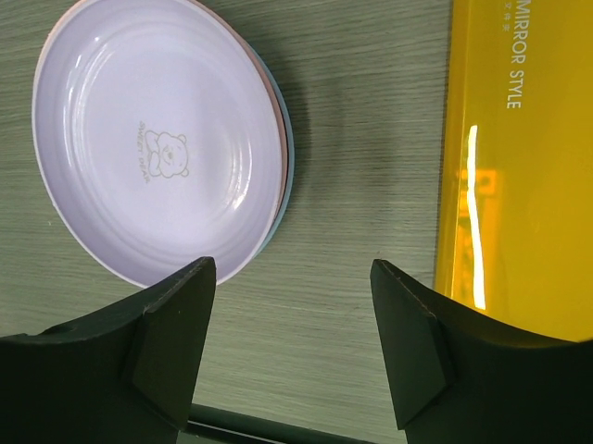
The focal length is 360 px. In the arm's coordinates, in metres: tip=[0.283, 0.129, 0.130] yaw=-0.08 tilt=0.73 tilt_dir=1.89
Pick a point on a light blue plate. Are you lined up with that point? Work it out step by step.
Light blue plate: at (274, 85)
Spot straight below the gripper: (347, 215)
Offset right in the image ~ -0.042 m
Offset up in the image ~ 0.084 m
Image right, in the arm's axes = (cos(yaw), sin(yaw)) = (cos(-0.08), sin(-0.08)) = (0.997, -0.080)
Image up, in the arm's axes = (-sin(yaw), cos(yaw)) = (0.080, 0.997)
Move = offset right * image right + offset up * image up = -0.042 * (0.997, -0.080) + 0.084 * (0.080, 0.997) = (-0.035, 0.087) m
New position = tip + move = (0.283, 0.129) + (-0.035, 0.087) = (0.248, 0.216) m
Distance to move = sqrt((-0.035)**2 + 0.087**2) = 0.094 m
Lined up (within 0.02 m)? 0.094 >= 0.02, so no
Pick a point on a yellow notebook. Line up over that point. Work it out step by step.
Yellow notebook: at (515, 261)
Spot straight below the gripper: (347, 215)
Offset right in the image ~ 0.104 m
Offset up in the image ~ -0.018 m
Image right, in the arm's axes = (cos(yaw), sin(yaw)) = (cos(-0.08), sin(-0.08)) = (0.997, -0.080)
Image up, in the arm's axes = (-sin(yaw), cos(yaw)) = (0.080, 0.997)
Move = offset right * image right + offset up * image up = 0.104 * (0.997, -0.080) + (-0.018) * (0.080, 0.997) = (0.102, -0.026) m
New position = tip + move = (0.283, 0.129) + (0.102, -0.026) = (0.385, 0.103) m
Distance to move = sqrt(0.102**2 + (-0.026)**2) = 0.105 m
Lined up already (within 0.02 m)? 0.105 >= 0.02, so no
